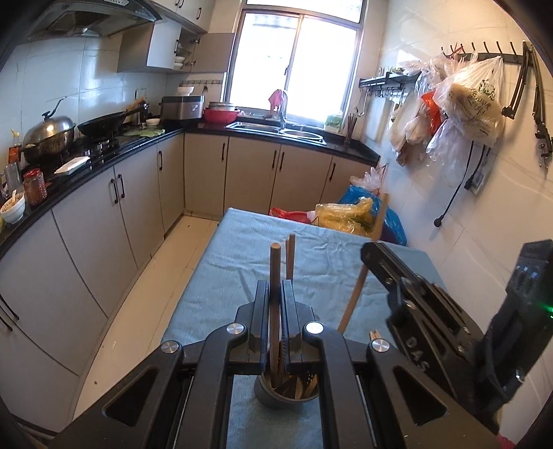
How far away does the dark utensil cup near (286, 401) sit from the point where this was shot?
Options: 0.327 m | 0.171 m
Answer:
0.171 m
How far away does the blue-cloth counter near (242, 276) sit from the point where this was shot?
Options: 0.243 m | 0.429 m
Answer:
0.429 m
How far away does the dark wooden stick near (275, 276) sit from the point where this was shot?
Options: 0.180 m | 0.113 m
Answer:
0.113 m
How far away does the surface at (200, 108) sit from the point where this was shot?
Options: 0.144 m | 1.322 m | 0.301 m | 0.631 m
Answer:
1.322 m
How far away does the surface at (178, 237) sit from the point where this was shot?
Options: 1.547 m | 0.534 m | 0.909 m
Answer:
1.547 m
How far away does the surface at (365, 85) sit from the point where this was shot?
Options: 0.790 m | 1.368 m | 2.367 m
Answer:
1.368 m
